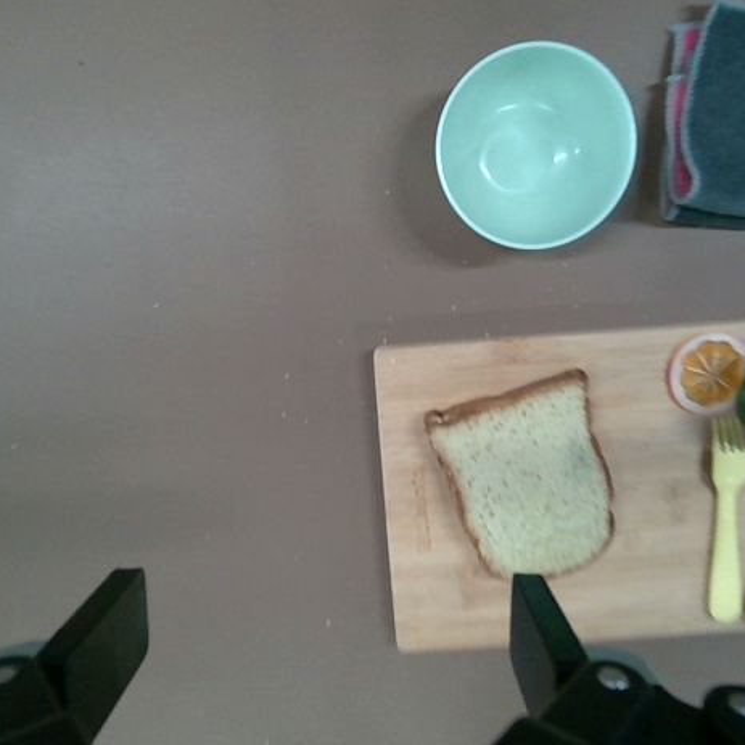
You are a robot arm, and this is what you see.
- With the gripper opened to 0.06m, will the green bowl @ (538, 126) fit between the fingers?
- no
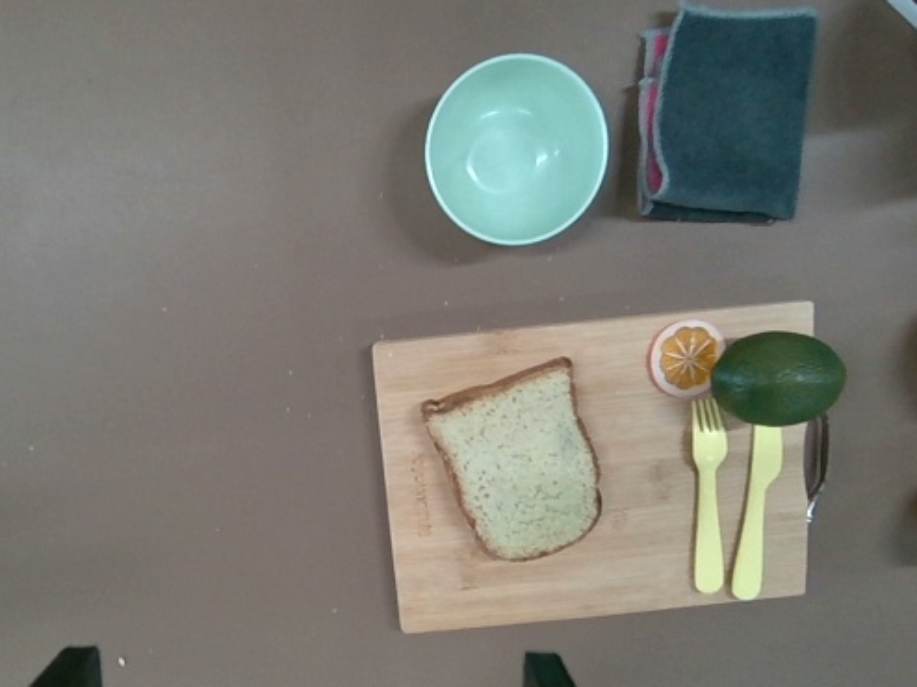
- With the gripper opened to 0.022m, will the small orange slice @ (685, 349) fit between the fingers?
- no
